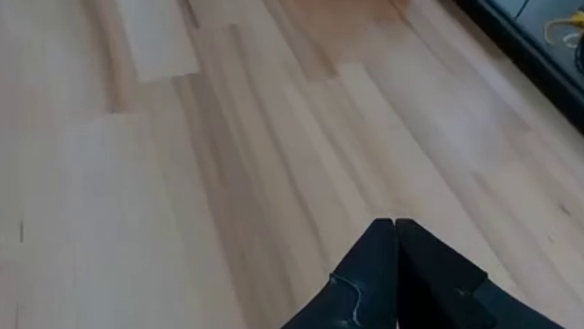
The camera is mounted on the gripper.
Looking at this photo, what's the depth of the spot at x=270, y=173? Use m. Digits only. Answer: 0.28
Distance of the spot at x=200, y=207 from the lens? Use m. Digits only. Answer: 0.26
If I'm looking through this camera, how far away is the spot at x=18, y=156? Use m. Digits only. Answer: 0.28
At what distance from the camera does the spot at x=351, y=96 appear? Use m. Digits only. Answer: 0.33
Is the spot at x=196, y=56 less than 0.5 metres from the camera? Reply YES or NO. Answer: YES
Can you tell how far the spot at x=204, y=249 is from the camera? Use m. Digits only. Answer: 0.25
